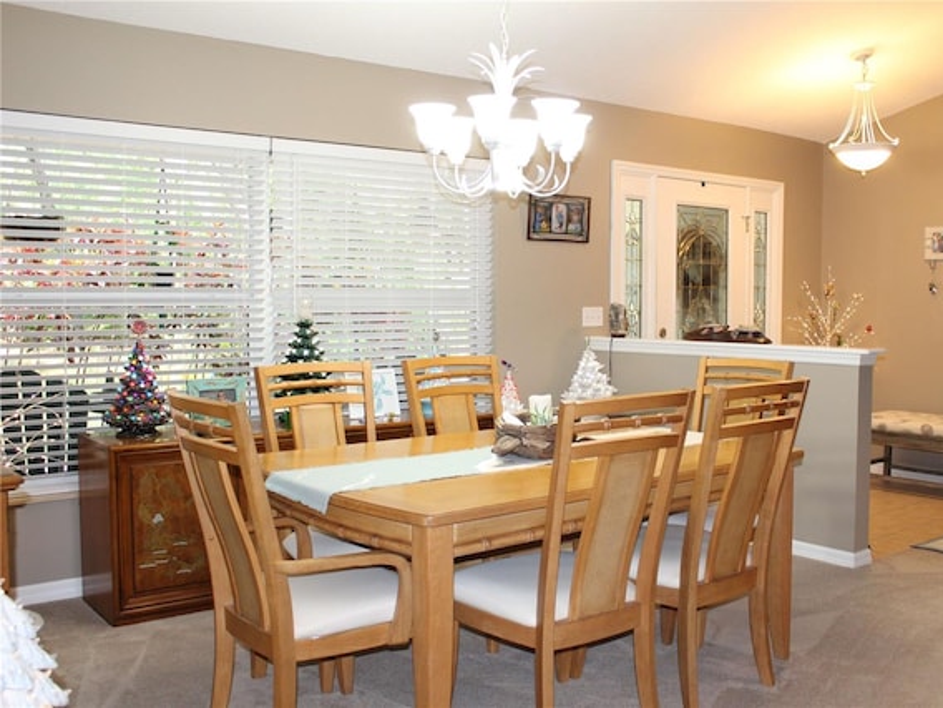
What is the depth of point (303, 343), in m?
4.449
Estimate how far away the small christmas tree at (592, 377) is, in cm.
498.8
